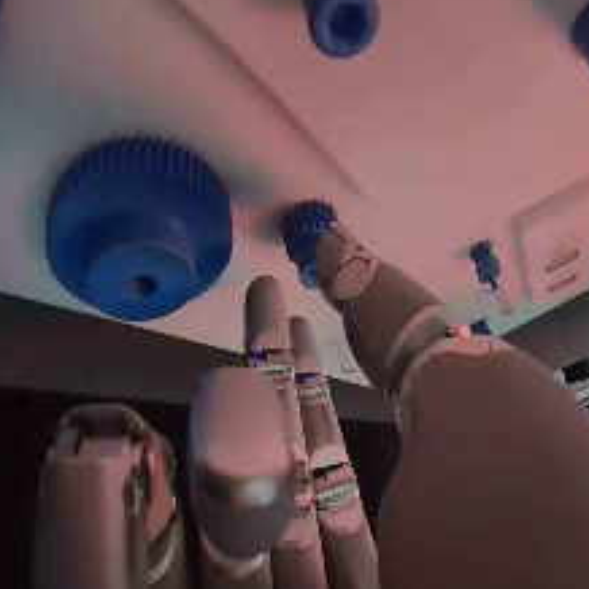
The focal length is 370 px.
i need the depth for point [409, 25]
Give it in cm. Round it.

8

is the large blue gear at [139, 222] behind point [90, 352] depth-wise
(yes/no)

No.

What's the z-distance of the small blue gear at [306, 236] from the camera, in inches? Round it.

5

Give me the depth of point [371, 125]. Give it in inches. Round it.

4

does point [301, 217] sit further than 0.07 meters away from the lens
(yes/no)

Yes.

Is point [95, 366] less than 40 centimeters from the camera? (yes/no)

Yes.

